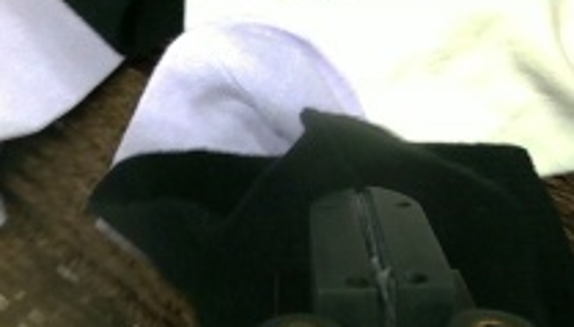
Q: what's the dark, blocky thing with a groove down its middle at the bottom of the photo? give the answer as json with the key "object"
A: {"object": "robot gripper"}
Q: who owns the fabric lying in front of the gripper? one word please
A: unknown
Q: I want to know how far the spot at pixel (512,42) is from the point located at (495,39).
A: about 0.5cm
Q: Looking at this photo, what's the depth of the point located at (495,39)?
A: about 19.6cm
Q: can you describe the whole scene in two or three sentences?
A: this is a slightly blurry close-up of black and pale cloth lying on a mottled brown surface. a dark gripper reaches in from the bottom, and a very bright whitish area fills the upper right.
